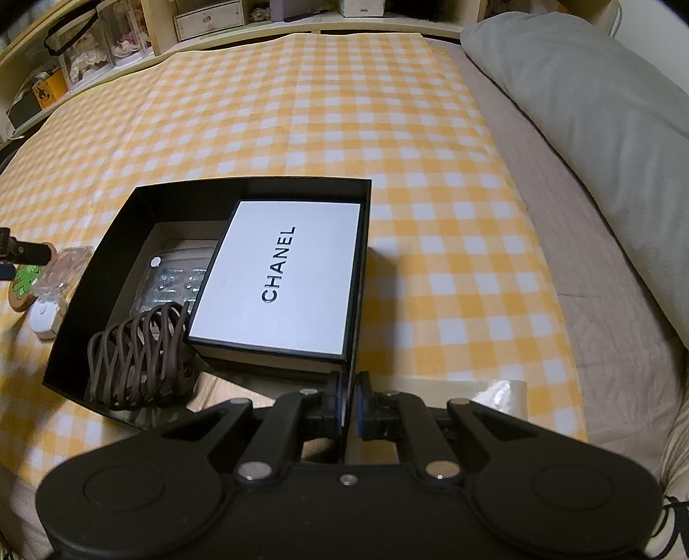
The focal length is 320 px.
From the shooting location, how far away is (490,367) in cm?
20.2

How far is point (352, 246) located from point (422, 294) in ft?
0.238

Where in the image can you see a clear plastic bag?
[504,394]

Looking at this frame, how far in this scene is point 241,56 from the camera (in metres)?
0.437

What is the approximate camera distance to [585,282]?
241mm

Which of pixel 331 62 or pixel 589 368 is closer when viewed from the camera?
pixel 589 368

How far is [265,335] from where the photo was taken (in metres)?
0.163

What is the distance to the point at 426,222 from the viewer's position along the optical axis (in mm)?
265

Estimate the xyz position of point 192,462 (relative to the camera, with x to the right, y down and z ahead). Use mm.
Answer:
(-31, 31, 50)

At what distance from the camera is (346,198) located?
210 mm

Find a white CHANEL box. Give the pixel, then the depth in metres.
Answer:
(280, 280), 0.180 metres

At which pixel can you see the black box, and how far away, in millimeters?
(128, 215), 206 millimeters

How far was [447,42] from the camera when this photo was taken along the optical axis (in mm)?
489

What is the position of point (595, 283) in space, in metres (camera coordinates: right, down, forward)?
(0.232, -0.015, 0.241)

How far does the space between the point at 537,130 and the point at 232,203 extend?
1.348 feet

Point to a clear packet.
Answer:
(172, 275)

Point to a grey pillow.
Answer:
(603, 129)

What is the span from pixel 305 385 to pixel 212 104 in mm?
420

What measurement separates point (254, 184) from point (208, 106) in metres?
0.291

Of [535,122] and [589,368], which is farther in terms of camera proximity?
[535,122]

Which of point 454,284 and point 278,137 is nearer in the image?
point 454,284

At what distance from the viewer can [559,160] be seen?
1.072 feet
